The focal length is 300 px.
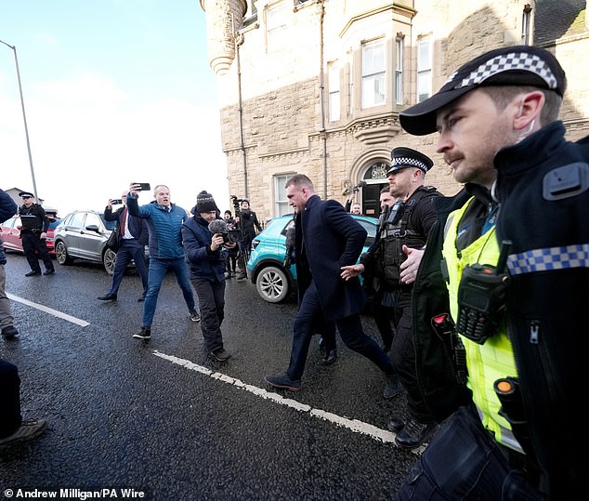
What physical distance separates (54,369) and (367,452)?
131 inches

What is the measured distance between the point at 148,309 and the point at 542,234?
14.2ft

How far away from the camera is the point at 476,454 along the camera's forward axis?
105 centimetres

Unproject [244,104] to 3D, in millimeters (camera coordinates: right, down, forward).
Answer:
(-2151, -6311, 13141)

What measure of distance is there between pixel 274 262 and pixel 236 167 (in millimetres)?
9499

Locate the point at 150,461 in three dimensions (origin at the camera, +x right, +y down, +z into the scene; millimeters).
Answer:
(-964, 1416, 2039)

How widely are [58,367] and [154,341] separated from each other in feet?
3.28

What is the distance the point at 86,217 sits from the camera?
8.41 metres

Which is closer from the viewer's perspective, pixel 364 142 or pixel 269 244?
pixel 269 244

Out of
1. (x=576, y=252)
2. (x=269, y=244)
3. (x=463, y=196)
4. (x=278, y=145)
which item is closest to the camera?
(x=576, y=252)

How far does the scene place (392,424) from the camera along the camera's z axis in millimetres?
2285

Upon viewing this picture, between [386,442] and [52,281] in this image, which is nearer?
[386,442]

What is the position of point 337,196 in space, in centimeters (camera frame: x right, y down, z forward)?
(161, -201, 1131)

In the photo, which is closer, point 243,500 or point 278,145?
point 243,500

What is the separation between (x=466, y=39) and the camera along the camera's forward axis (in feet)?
27.8

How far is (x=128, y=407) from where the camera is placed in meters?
2.62

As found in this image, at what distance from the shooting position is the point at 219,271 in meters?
3.57

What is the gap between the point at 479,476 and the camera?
1.01m

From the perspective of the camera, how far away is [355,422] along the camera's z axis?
93.8 inches

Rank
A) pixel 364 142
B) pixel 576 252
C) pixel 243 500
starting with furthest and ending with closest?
pixel 364 142 > pixel 243 500 > pixel 576 252

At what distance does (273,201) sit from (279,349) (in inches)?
382

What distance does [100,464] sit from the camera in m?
2.03

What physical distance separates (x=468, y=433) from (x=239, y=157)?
1378cm
